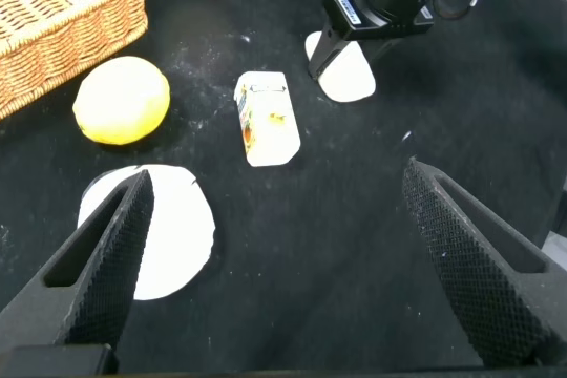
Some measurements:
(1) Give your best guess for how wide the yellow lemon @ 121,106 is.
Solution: 7.8 centimetres
